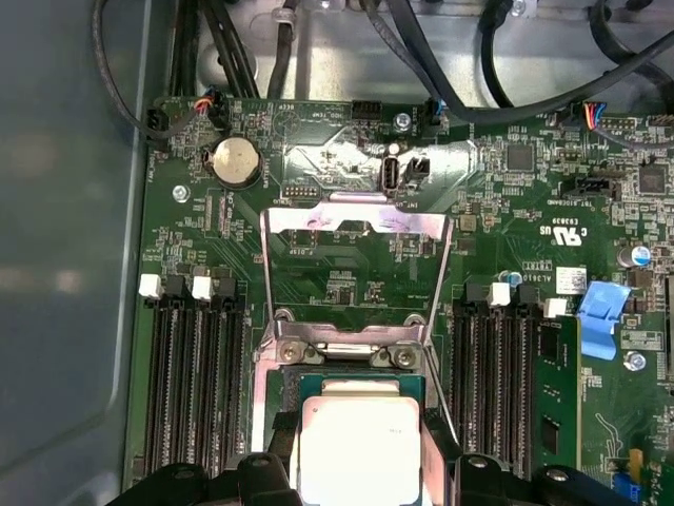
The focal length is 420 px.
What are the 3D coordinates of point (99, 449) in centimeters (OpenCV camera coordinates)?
(-8.9, 7.3, 15.6)

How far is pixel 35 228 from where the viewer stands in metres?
0.12

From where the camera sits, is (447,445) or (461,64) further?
(461,64)

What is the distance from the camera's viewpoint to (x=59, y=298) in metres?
0.13

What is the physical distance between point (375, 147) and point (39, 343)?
14.1 centimetres

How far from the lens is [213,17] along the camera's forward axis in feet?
0.64

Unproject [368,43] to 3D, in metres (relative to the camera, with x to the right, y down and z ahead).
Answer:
(0.016, -0.103, 0.200)

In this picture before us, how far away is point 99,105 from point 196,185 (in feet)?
0.15

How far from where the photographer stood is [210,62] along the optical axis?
0.20 metres

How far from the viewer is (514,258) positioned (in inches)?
6.99

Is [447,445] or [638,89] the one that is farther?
[638,89]

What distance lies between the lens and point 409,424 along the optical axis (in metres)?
0.15

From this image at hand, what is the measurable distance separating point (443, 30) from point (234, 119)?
0.360 feet

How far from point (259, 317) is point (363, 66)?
127mm

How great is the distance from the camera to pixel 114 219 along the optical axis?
16.1 cm

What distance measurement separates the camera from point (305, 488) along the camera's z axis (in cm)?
14.4

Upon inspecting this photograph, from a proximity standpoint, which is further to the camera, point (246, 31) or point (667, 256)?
point (246, 31)
